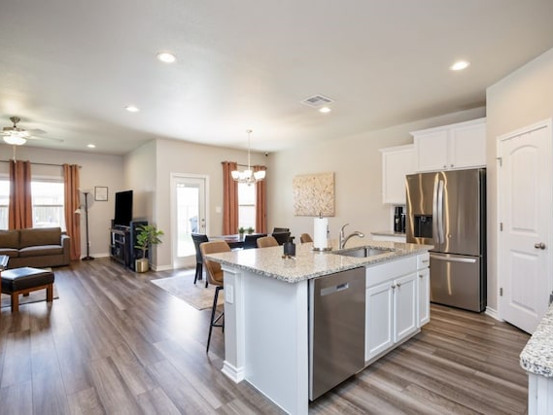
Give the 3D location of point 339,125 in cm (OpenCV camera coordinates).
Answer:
(113, -146, 529)

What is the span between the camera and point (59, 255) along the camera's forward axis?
6.66m

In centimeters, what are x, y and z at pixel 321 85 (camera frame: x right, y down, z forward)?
(53, -146, 351)

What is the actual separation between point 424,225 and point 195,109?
372 cm

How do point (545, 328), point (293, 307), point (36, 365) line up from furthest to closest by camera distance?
point (36, 365) > point (293, 307) > point (545, 328)

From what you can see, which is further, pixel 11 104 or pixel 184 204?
pixel 184 204

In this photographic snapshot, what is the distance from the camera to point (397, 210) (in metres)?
5.16

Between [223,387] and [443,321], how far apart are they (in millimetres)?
2680

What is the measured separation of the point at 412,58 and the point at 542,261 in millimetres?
2382

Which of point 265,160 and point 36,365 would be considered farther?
point 265,160

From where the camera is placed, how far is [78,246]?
7.52 meters

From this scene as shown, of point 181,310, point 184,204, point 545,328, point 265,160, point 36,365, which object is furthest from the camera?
point 265,160

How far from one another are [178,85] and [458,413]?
3966 millimetres

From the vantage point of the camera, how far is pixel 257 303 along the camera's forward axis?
218 centimetres

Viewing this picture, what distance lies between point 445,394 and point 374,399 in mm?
527

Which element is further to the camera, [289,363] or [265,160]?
[265,160]

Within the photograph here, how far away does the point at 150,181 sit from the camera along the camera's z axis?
6.57 meters

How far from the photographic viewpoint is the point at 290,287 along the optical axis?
6.20ft

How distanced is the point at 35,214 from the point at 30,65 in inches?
219

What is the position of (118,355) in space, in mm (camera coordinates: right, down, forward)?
(-1460, 1362, 2719)

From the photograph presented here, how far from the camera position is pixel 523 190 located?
3136 mm

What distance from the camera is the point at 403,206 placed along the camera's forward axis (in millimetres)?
5082

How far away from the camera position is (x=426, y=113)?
4.55 m
